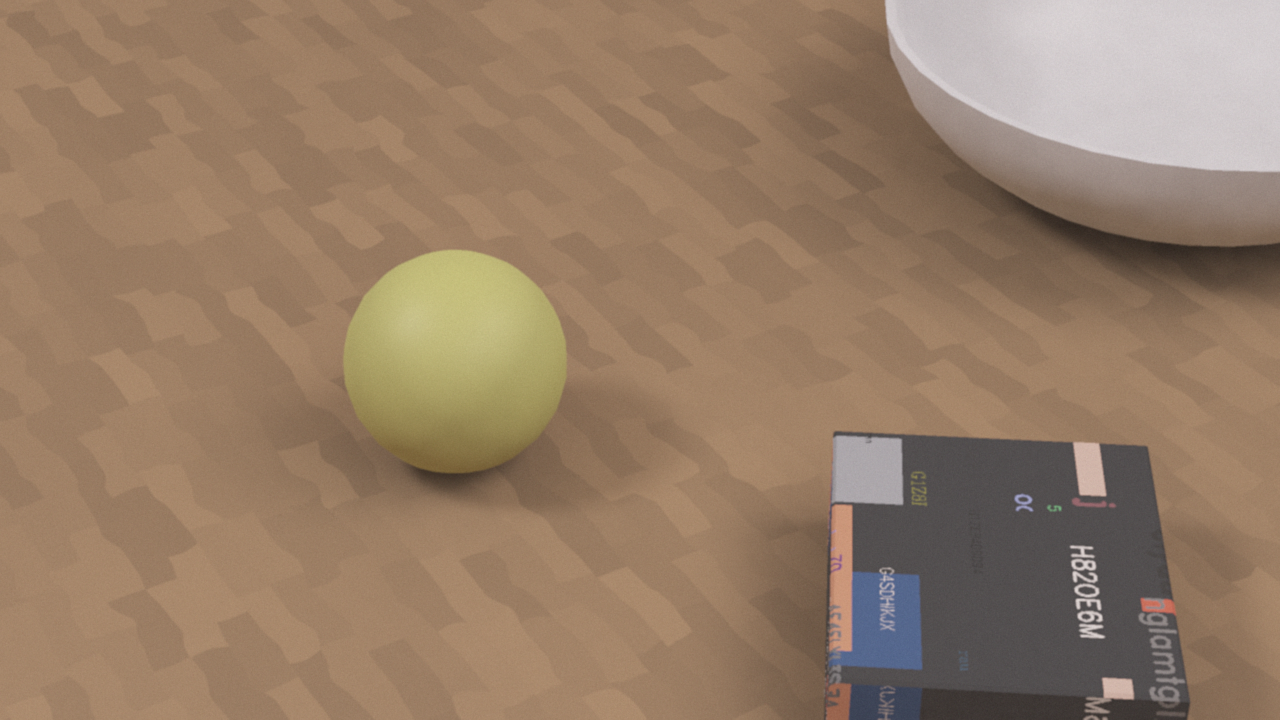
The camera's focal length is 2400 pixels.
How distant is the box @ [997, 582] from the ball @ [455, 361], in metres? around 0.142 m
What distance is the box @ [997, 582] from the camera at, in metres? around 0.539 m
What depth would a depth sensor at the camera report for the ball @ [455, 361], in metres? around 0.583 m
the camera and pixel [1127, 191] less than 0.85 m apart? yes
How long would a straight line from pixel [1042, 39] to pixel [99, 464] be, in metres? around 0.348 m
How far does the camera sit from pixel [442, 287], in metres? around 0.590 m
